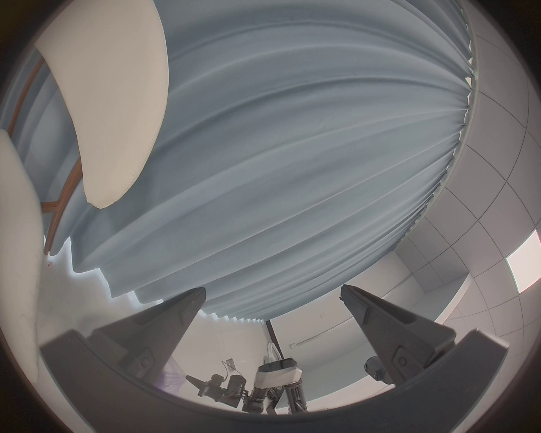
1. How far from the camera would you say the surface at <354, 203> is (mm)? Number only.
556
2. Is the surface at <146, 139> less than 260 millimetres out from the lens? Yes or no?
yes
3. how far away is the surface at <304, 310> from the camera in this shot
Measure in mm. Number only.
2209
4. Please report the distance between the lens and the surface at <202, 161>. Measure in mm. Number only.
277
5. Need the farther of the surface at <300, 249> and the surface at <264, 134> from the camera.
surface at <300, 249>
6. Give me the depth of the surface at <288, 179>. Measure in mm. Number only.
416
7. distance from the surface at <288, 179> to the surface at <304, 310> (mm)? Number only.
2541
